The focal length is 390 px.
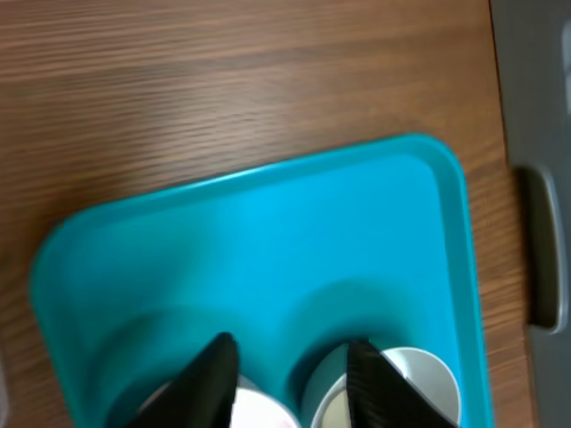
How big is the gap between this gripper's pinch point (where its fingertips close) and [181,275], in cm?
17.7

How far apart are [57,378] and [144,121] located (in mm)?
171

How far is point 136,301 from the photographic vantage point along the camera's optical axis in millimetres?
251

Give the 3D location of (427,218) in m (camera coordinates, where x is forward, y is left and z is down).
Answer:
(0.307, -0.114, 0.003)

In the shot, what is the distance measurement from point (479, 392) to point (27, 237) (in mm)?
368

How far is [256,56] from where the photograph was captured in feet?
0.840

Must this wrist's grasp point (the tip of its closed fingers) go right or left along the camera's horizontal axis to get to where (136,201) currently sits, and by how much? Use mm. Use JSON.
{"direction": "left", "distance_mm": 91}

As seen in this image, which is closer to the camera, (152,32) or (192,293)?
(152,32)

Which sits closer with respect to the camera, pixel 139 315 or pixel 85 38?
pixel 85 38

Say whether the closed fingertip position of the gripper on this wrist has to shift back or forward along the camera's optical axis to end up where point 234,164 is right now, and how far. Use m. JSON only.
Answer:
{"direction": "forward", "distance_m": 0.166}

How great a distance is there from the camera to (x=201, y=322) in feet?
0.868

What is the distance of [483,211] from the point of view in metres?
0.327

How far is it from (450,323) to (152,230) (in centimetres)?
25.4

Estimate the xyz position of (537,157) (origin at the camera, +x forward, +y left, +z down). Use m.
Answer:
(0.303, -0.202, -0.045)

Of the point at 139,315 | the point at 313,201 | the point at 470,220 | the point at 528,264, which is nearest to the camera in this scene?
the point at 139,315

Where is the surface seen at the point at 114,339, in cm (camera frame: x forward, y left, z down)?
(25.0, 11.0, 8.1)

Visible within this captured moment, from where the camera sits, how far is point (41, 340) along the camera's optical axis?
23.9cm

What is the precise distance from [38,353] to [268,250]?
6.17 inches

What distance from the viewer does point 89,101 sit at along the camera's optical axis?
231 mm

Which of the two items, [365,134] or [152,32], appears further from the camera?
[365,134]

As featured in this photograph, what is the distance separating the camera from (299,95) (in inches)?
10.54

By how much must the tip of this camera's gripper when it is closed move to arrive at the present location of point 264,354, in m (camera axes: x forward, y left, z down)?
(0.186, 0.016, 0.068)

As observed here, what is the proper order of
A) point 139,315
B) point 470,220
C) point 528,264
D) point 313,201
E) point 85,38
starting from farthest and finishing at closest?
point 528,264
point 470,220
point 313,201
point 139,315
point 85,38

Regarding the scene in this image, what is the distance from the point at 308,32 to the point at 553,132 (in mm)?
198

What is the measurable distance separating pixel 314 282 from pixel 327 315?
2.9 centimetres

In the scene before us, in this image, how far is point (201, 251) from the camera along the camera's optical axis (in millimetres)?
259

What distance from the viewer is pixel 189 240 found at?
25.6cm
